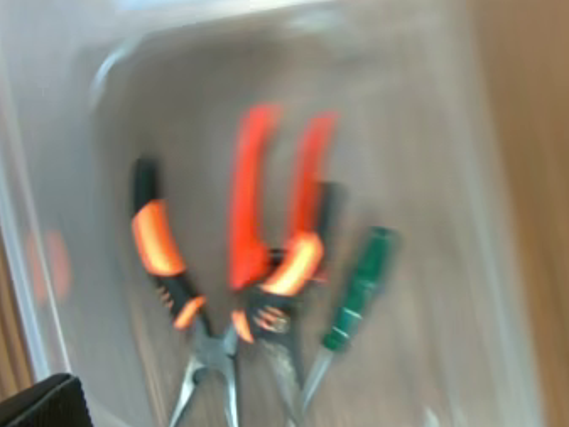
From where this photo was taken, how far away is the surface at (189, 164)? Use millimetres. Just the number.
310
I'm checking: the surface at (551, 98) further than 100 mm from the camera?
yes
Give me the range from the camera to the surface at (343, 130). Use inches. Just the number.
12.4
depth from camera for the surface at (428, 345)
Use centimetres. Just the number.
31.9
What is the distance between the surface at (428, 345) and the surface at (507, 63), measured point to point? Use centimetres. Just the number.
17.9
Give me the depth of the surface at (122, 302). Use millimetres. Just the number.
309
